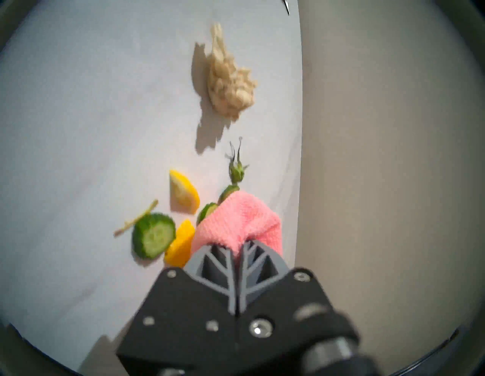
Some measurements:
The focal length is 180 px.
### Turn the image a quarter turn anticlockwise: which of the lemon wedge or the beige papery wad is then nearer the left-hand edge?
the beige papery wad

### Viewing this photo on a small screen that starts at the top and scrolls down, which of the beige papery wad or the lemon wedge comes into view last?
the lemon wedge

